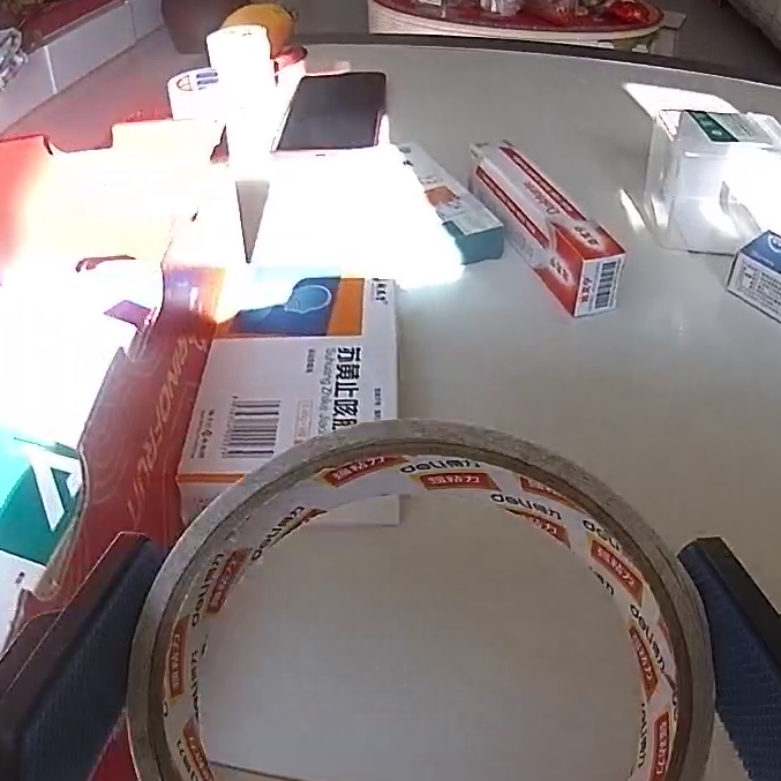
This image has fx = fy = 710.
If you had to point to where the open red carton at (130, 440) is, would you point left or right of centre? Left.
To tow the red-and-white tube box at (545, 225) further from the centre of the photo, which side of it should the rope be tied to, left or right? Right.
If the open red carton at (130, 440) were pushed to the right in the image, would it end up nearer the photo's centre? Yes.
